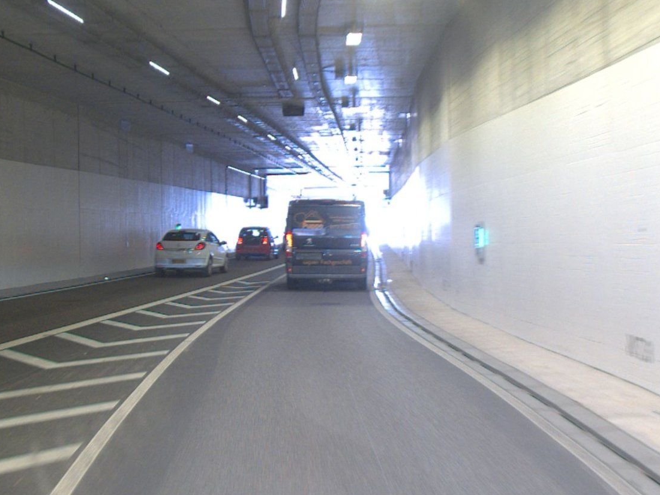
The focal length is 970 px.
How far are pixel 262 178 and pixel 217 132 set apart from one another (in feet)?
95.8

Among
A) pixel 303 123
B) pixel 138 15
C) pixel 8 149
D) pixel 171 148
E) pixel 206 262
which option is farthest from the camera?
pixel 171 148

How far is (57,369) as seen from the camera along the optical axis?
10.7m

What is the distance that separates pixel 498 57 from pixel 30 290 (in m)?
13.9

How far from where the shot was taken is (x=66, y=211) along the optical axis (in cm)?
2777

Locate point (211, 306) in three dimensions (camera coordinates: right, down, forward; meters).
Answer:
(-2.34, 1.12, 19.39)

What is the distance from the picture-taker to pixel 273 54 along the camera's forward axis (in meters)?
20.0

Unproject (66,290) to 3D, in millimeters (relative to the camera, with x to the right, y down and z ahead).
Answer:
(-6489, 999, 24252)

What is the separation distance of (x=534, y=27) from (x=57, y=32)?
9739 millimetres

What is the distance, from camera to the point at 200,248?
29.4m

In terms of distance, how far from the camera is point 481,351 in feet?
38.8

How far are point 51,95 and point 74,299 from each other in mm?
7775

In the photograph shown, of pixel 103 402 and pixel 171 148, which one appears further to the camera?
pixel 171 148

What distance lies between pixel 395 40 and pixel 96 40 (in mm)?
5820

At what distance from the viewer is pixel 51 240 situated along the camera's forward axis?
26651 mm

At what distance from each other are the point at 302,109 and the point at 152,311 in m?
13.6

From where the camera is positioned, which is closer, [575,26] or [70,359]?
[575,26]

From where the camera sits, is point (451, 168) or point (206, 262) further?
point (206, 262)

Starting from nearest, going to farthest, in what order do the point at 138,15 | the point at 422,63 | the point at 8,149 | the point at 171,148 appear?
the point at 138,15, the point at 422,63, the point at 8,149, the point at 171,148

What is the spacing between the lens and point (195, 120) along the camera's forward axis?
3336 cm

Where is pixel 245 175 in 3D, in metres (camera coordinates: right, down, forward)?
(-5.15, -4.22, 59.78)

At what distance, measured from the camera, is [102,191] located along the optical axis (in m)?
31.0

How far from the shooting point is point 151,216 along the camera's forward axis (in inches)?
1445
